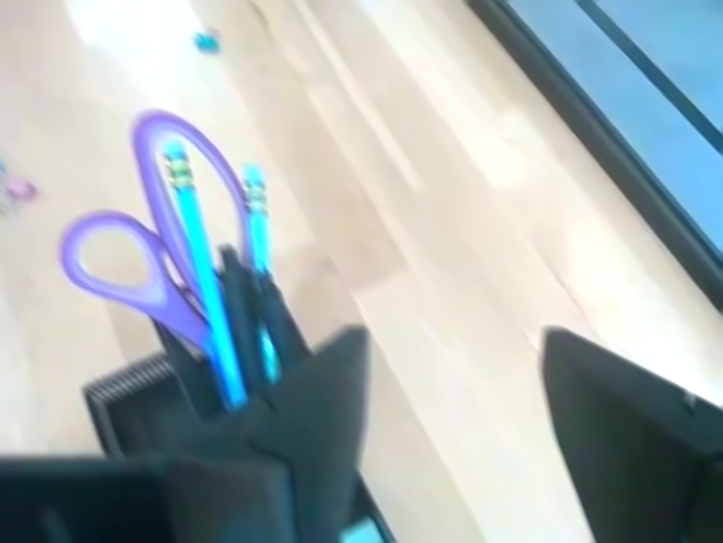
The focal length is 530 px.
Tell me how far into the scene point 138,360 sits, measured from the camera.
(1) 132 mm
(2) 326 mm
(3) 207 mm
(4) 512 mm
2
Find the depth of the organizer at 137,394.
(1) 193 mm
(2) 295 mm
2
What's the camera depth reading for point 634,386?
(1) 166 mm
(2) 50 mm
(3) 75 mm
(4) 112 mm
3
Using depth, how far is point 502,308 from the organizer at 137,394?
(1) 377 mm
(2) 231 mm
2
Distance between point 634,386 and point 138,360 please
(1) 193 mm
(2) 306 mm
2
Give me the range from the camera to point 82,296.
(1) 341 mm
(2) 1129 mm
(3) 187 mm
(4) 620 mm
1
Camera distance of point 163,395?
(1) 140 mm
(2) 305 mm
2
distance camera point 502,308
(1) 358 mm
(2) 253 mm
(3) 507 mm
1
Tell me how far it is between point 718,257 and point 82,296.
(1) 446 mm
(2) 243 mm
1
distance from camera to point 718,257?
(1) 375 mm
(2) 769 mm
1
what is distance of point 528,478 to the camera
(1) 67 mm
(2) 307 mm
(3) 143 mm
2
